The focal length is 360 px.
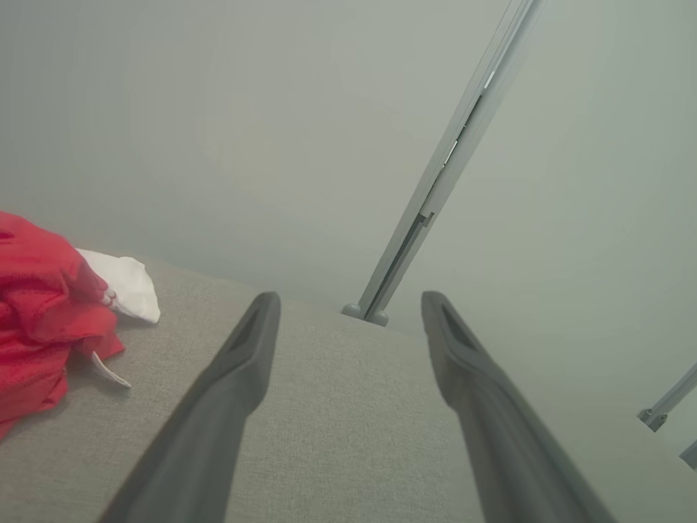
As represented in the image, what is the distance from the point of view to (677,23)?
626mm

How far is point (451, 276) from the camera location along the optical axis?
81.1cm

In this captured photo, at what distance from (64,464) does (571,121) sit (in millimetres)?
872

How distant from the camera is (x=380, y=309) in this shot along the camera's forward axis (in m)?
0.84

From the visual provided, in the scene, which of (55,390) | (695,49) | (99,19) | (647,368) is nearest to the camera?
(55,390)

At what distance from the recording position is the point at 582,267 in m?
0.83

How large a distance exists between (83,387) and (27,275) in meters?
0.09

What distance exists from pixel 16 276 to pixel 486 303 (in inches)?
33.13

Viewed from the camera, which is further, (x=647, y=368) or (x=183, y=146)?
(x=647, y=368)

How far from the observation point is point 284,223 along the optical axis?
2.368 feet

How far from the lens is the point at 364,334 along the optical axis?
46.5 cm

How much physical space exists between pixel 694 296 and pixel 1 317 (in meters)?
1.31

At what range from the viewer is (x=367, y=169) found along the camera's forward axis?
696 mm

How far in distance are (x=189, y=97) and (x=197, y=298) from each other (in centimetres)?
40.7

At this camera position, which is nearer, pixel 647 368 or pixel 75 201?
pixel 75 201

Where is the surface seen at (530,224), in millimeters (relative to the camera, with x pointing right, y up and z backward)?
(399, 82, -773)

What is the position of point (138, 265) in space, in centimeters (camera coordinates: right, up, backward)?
(-22.3, -0.4, -37.8)

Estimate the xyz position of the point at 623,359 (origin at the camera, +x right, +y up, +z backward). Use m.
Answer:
(0.780, -0.277, -0.961)

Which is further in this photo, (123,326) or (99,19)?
(99,19)

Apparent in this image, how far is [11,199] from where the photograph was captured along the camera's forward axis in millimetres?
654

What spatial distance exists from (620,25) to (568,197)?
0.32 m

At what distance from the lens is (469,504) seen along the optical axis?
0.895ft

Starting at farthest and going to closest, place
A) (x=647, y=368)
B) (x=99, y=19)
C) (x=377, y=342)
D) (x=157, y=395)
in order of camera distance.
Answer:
(x=647, y=368) → (x=99, y=19) → (x=377, y=342) → (x=157, y=395)
